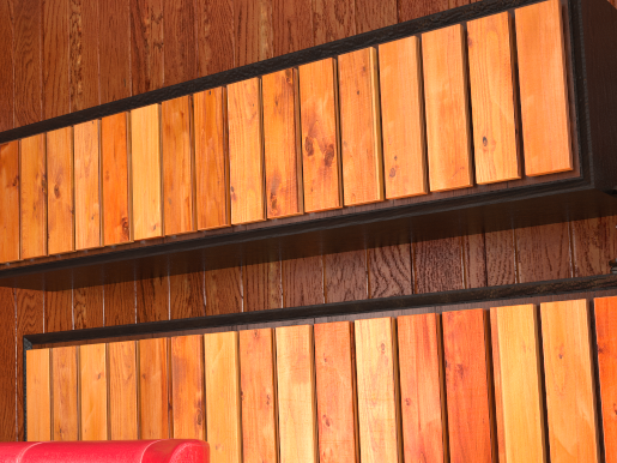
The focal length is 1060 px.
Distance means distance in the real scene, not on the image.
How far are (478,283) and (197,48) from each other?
1.02 m

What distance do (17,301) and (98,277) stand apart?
1.53ft

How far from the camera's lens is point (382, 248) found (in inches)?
96.4

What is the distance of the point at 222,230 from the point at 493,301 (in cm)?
65

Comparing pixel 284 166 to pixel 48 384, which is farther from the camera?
pixel 48 384

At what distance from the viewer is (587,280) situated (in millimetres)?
1882

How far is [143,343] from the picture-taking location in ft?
7.83

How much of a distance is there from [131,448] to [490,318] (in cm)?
79

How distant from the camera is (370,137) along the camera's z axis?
2130mm

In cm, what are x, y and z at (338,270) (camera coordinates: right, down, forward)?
(7, 9, 251)

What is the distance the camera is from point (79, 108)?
3037 millimetres

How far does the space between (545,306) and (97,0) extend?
1.73 m

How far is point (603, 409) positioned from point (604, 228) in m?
0.49

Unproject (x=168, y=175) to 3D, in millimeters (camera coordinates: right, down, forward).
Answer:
(-319, -126, 2406)

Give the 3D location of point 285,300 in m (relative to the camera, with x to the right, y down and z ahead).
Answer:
(-0.06, 0.17, 2.57)

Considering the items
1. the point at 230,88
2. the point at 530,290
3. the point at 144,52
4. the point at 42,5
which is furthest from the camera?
the point at 42,5

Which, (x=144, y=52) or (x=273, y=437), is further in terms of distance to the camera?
(x=144, y=52)

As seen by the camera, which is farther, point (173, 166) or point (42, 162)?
point (42, 162)

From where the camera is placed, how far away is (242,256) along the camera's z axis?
2491 mm

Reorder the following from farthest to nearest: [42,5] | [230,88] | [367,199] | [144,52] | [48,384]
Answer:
[42,5] > [144,52] > [48,384] > [230,88] > [367,199]

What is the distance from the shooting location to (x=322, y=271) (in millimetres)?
2529

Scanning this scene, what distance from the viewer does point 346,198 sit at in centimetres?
214

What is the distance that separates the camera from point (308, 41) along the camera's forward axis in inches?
104
